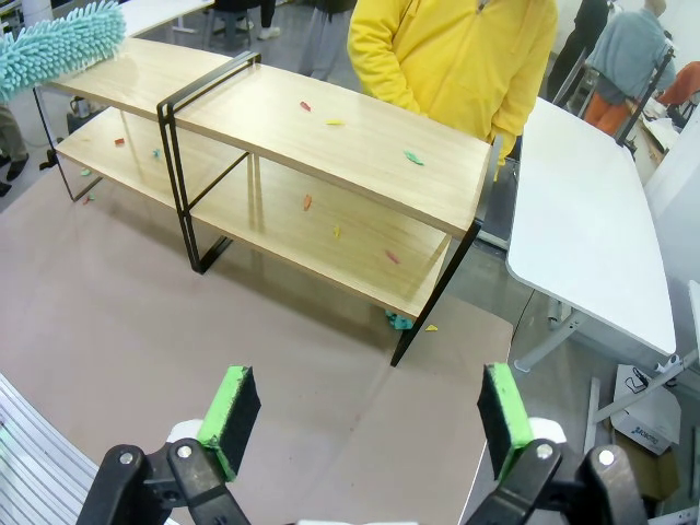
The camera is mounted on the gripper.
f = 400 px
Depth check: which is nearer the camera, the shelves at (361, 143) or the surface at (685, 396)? The shelves at (361, 143).
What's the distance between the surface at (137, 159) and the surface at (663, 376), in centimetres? 168.5 cm.
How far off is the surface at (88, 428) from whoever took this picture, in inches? 19.2 in.
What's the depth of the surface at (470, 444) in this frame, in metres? 0.561 m.
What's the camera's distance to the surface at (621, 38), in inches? 72.0 in.
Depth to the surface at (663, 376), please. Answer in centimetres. 107.3 cm.
